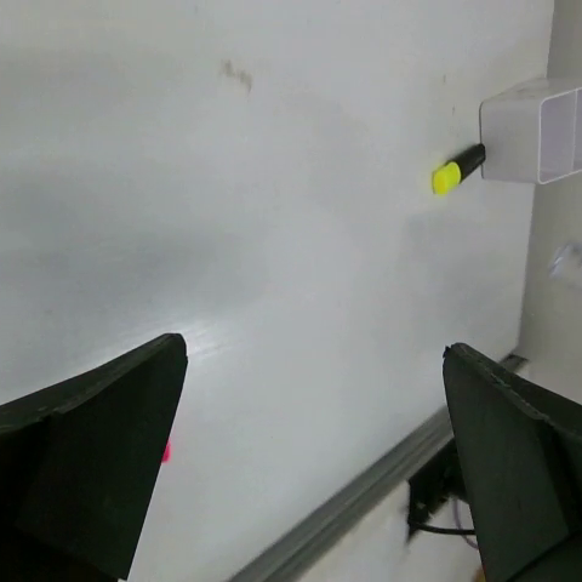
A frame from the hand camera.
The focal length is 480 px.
With respect to the fingers, the yellow-ended black highlighter @ (458, 170) is located on the right.
The approach-axis offset between the TCP and the yellow-ended black highlighter @ (458, 170) is 345 millimeters.
